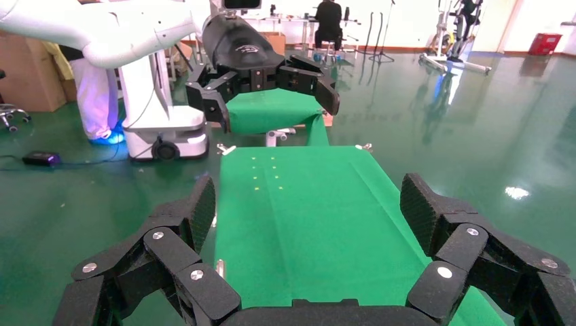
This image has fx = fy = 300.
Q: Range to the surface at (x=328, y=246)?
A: 74.8 cm.
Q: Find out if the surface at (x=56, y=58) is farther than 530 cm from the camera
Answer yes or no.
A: No
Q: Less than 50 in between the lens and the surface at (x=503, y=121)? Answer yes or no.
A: No
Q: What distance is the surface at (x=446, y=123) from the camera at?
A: It's 297.4 cm away.
